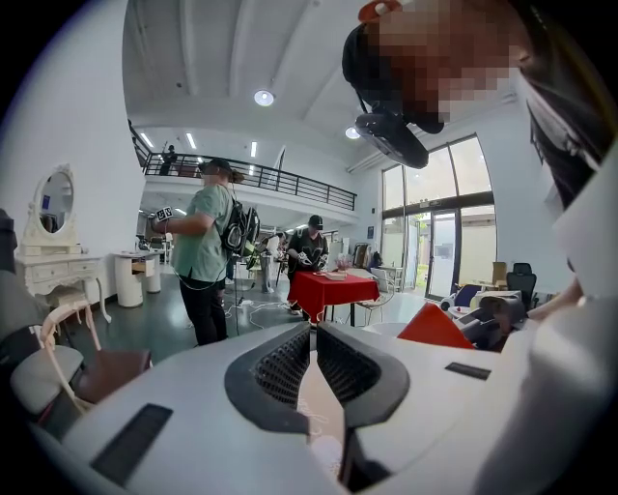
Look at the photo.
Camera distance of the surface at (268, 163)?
251in.
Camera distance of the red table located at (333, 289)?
50in.
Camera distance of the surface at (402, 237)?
167in.
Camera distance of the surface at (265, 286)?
122in.
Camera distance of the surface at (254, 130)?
170in.
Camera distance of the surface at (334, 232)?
276in.
